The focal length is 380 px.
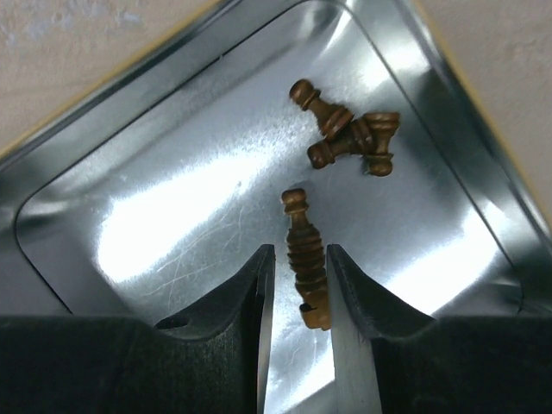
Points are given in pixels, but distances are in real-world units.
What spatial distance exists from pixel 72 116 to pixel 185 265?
0.260 feet

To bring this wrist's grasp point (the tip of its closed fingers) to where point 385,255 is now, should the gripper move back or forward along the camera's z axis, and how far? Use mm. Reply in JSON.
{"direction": "forward", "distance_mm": 25}

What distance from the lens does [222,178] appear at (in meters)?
0.17

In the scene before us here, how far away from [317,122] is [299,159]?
0.02 m

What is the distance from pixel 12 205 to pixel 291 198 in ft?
0.39

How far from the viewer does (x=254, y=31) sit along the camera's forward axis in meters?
0.16

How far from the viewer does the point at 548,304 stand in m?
0.15

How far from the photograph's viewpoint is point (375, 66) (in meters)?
0.16

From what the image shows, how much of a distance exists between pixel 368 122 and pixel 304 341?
0.348ft

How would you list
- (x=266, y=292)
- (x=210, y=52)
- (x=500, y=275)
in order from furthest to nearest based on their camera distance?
(x=500, y=275) → (x=210, y=52) → (x=266, y=292)

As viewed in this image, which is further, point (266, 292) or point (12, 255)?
point (12, 255)

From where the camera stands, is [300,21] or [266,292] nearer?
[266,292]

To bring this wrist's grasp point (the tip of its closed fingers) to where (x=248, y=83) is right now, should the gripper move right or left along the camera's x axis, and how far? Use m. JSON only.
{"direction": "left", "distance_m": 0.022}

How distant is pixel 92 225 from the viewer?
17.5cm

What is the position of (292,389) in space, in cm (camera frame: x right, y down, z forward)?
(0.8, 8.9, 18.1)

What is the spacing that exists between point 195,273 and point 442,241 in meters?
0.12

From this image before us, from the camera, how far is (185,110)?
16.8 cm

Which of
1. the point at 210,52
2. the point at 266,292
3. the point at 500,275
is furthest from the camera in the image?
the point at 500,275

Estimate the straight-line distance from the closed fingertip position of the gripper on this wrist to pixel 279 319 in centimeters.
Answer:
4.7

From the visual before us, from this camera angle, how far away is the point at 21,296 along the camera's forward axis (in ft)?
0.52

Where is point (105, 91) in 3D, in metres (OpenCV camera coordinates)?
(-0.054, -0.037, 0.124)

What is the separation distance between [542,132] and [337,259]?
12.9 cm

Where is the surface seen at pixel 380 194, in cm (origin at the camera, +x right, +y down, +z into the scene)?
(4.9, -0.6, 17.1)

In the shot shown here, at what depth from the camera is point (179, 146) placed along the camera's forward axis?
0.17 meters

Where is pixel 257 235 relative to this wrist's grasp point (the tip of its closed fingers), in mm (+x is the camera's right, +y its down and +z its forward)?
(-18, -5, 26)

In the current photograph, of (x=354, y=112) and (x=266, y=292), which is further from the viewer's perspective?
(x=354, y=112)

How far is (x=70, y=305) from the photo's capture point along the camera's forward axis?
17.8 centimetres
